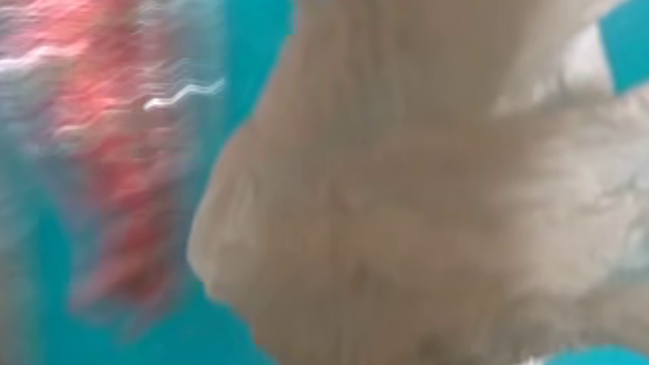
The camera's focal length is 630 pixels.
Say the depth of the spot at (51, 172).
The camera is 0.206 m from the spot at (51, 172).

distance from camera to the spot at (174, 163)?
Somewhere near 0.194 m.

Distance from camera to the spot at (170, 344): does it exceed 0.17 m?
yes

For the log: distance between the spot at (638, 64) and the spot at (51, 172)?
About 0.182 m.

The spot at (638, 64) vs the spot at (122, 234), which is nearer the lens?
Going with the spot at (638, 64).

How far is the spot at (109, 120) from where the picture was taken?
Around 0.192 m.

